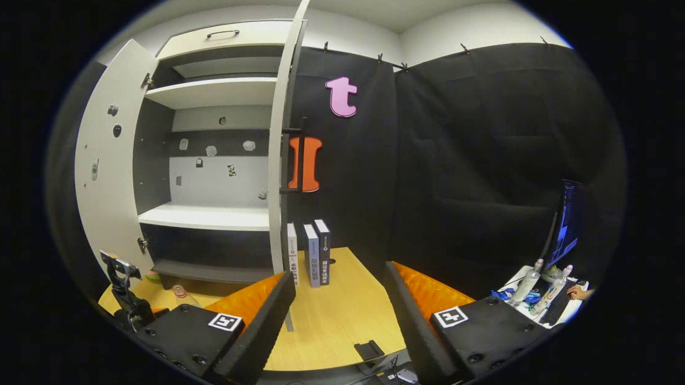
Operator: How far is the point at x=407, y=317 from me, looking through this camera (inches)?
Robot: Depth: 3.1 in.
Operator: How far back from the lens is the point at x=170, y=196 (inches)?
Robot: It's roughly 21.8 in from the lens.
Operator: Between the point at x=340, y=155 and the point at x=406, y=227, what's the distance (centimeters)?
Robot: About 62.4 cm, straight-line.
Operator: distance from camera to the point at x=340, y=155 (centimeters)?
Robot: 102.6 cm, roughly.
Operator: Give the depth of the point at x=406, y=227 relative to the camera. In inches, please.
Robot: 44.1 in from the camera.
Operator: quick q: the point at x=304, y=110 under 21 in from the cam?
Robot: No.
